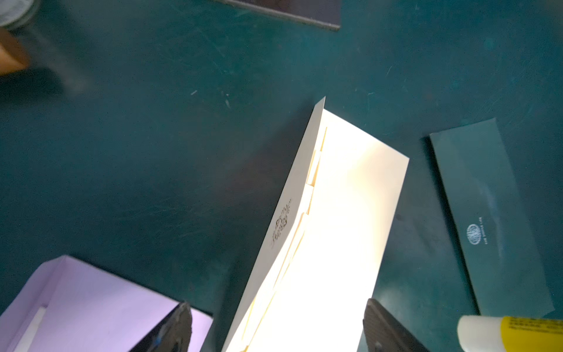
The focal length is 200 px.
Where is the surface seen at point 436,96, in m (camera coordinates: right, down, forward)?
(0.180, -0.098, 0.224)

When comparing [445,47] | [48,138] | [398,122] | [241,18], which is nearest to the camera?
[48,138]

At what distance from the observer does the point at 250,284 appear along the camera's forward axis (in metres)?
0.157

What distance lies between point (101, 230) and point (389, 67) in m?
0.299

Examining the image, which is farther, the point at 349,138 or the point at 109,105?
the point at 349,138

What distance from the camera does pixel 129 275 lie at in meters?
0.143

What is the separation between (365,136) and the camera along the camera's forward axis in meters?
0.198

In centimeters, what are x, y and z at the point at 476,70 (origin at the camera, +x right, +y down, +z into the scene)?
(24.2, -13.5, 24.2)

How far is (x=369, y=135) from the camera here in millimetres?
199

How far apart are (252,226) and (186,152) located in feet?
0.257

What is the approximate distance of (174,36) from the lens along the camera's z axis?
167 mm

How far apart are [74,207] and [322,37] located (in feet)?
0.826

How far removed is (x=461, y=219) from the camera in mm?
213

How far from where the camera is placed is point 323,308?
169 mm

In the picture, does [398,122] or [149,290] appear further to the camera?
[398,122]

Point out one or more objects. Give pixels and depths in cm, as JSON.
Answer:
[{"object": "dark green paper envelope", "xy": [487, 198], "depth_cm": 22.4}]

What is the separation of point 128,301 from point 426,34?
0.382 meters

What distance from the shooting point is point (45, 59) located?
0.476 feet
